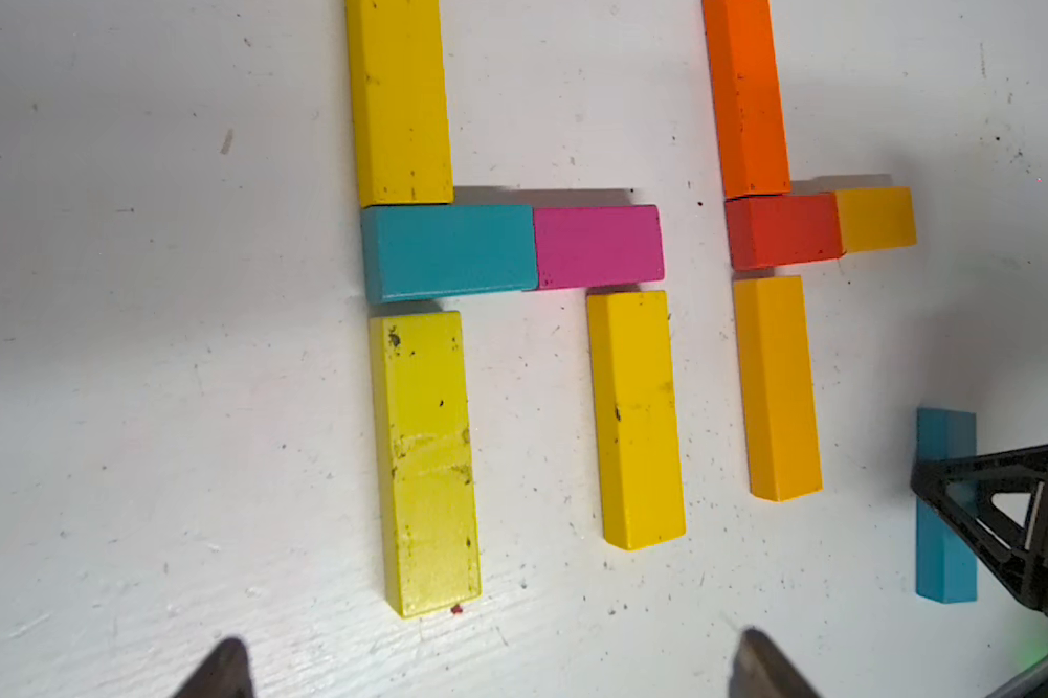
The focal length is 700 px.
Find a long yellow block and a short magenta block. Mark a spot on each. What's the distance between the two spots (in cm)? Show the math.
Long yellow block: at (398, 62), depth ~ 23.1 cm
Short magenta block: at (599, 243), depth ~ 26.4 cm
Gap in the image plane ~ 9.0 cm
Depth gap = 26.4 - 23.1 = 3.3 cm
Total distance = sqrt(gap in the image plane**2 + depth gap**2) = sqrt(9.0**2 + 3.3**2) = 9.6 cm
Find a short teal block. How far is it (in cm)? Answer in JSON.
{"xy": [448, 253], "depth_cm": 23.3}
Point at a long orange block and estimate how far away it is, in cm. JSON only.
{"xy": [745, 92], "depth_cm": 31.1}
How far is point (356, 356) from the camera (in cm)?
23.1
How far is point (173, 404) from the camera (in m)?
0.204
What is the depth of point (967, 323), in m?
0.398
